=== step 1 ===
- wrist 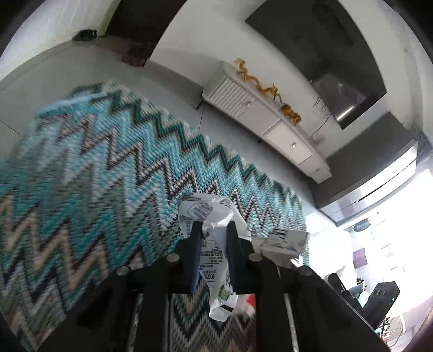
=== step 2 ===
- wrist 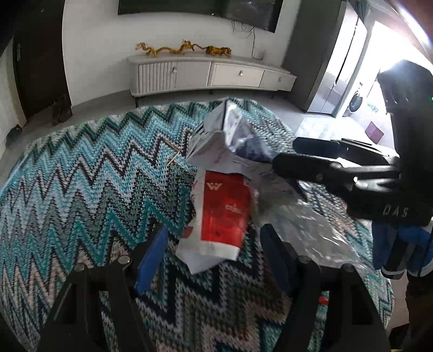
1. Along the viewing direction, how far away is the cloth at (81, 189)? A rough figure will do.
roughly 16 centimetres
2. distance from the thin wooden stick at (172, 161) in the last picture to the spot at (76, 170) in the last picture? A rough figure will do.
roughly 14 centimetres
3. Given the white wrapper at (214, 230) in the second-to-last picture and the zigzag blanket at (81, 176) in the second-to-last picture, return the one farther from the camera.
the zigzag blanket
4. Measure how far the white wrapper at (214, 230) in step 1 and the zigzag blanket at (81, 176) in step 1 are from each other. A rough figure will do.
roughly 16 centimetres
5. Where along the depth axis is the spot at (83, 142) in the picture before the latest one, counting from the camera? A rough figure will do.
roughly 16 centimetres
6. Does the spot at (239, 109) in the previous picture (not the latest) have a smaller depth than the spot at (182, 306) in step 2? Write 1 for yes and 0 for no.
0
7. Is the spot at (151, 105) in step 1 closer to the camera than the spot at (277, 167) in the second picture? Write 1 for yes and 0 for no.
0
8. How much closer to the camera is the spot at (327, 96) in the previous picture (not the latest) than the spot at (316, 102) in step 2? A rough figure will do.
40 centimetres
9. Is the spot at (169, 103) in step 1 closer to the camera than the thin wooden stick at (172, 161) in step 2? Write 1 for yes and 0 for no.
0
